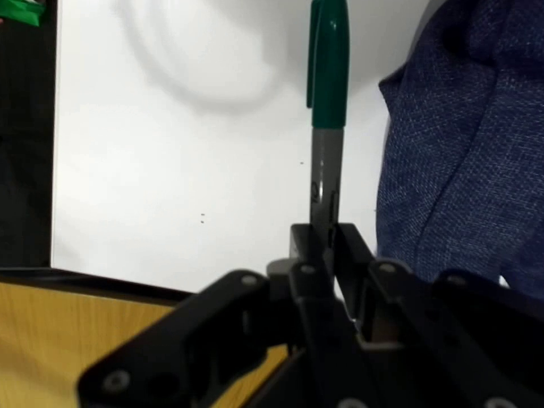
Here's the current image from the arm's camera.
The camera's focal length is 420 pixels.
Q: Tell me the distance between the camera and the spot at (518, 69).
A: I'd estimate 0.314 m.
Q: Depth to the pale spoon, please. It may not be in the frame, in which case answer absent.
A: absent
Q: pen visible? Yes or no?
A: yes
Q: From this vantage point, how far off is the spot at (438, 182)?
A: Somewhere near 0.379 m.
